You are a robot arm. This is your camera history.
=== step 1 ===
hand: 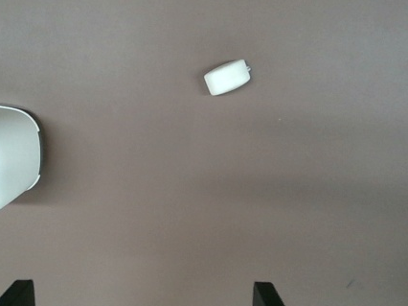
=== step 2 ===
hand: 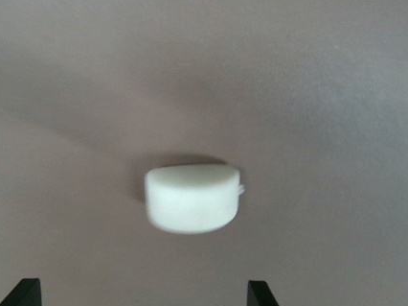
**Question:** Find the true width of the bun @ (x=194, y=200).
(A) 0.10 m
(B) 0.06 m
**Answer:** (B) 0.06 m

